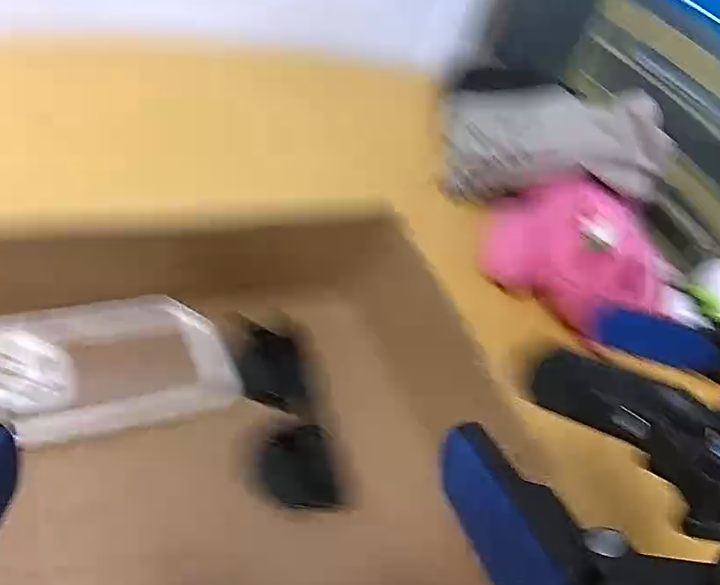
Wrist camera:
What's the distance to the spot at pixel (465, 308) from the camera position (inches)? 19.1in
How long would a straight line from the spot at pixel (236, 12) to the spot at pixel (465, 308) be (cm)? 57.5cm
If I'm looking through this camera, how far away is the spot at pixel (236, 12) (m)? 0.741m
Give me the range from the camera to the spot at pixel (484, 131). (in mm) 623mm
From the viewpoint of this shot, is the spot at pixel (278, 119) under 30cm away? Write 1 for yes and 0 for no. 0
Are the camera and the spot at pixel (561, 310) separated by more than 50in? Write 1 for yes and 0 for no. 0
